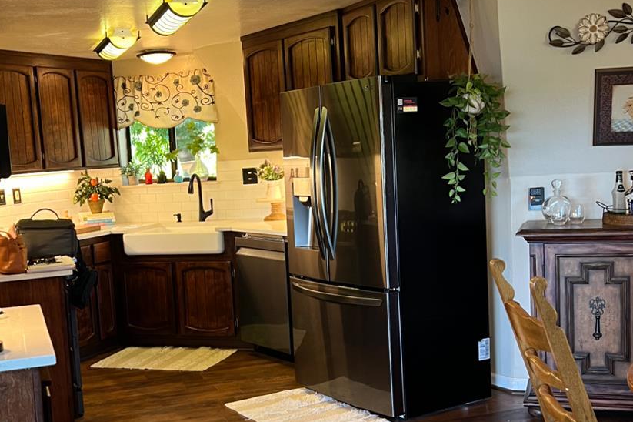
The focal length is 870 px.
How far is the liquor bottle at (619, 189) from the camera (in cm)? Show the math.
Opposite edges: (618, 170), (618, 213)
Physical size ≈ 22.0 cm
Size in pixels = 213 - 170 = 43 px
Depth = focal length * physical size / size in pixels = 870 * 22.0 / 43 = 445.1 cm
